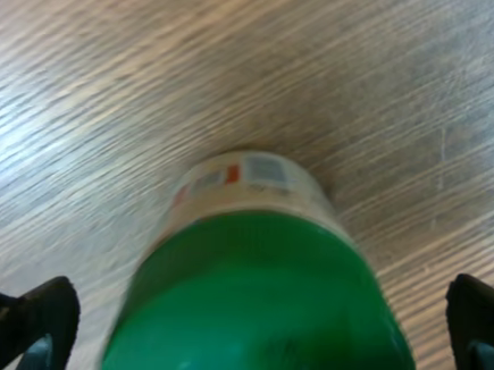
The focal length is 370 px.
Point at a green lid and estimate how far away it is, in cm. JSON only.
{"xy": [254, 296], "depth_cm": 6.6}
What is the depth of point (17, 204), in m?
0.147
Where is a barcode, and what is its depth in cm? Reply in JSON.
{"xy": [265, 171], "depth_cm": 12.0}
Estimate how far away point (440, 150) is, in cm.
14.9
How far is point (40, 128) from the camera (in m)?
0.139
